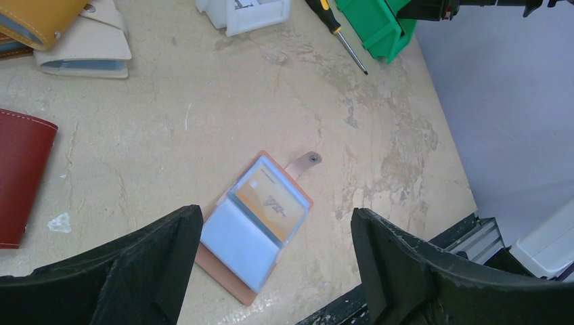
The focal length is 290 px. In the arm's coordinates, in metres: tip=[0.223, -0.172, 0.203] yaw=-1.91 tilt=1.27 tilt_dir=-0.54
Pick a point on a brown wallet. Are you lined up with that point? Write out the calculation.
Brown wallet: pixel (26, 132)
Where the gripper would land, going straight down: (179, 244)
Offset right in the picture ≈ -0.139 m
Offset up in the picture ≈ 0.077 m
Picture right, in the arm's axes = (cos(yaw), sin(yaw)) = (cos(-1.91), sin(-1.91)) = (-0.333, -0.943)
Picture up, in the arm's axes = (-sin(yaw), cos(yaw)) = (0.943, -0.333)
Move = offset right * picture right + offset up * picture up = -0.139 * (-0.333, -0.943) + 0.077 * (0.943, -0.333) = (0.119, 0.105) m
New position = tip + move = (0.223, -0.172) + (0.119, 0.105) = (0.342, -0.067) m
Distance to move = sqrt(0.119^2 + 0.105^2) = 0.159 m
Lined up (within 0.02 m)? 0.159 >= 0.02, so no
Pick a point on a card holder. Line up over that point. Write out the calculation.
Card holder: pixel (90, 53)
Where the gripper would land, going straight down: (179, 244)
Offset right in the picture ≈ -0.114 m
Offset up in the picture ≈ 0.164 m
Picture right, in the arm's axes = (cos(yaw), sin(yaw)) = (cos(-1.91), sin(-1.91)) = (-0.333, -0.943)
Picture up, in the arm's axes = (-sin(yaw), cos(yaw)) = (0.943, -0.333)
Move = offset right * picture right + offset up * picture up = -0.114 * (-0.333, -0.943) + 0.164 * (0.943, -0.333) = (0.193, 0.053) m
New position = tip + move = (0.223, -0.172) + (0.193, 0.053) = (0.416, -0.119) m
Distance to move = sqrt(0.193^2 + 0.053^2) = 0.200 m
Lined up before the move (within 0.02 m)? 0.200 >= 0.02, so no
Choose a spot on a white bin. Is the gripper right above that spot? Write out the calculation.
White bin: pixel (239, 15)
Where the gripper would land, going straight down: (179, 244)
Offset right in the picture ≈ 0.021 m
Offset up in the picture ≈ 0.277 m
Picture right, in the arm's axes = (cos(yaw), sin(yaw)) = (cos(-1.91), sin(-1.91)) = (-0.333, -0.943)
Picture up, in the arm's axes = (-sin(yaw), cos(yaw)) = (0.943, -0.333)
Move = offset right * picture right + offset up * picture up = 0.021 * (-0.333, -0.943) + 0.277 * (0.943, -0.333) = (0.254, -0.112) m
New position = tip + move = (0.223, -0.172) + (0.254, -0.112) = (0.477, -0.284) m
Distance to move = sqrt(0.254^2 + (-0.112)^2) = 0.278 m
Lined up (within 0.02 m)? 0.278 >= 0.02, so no
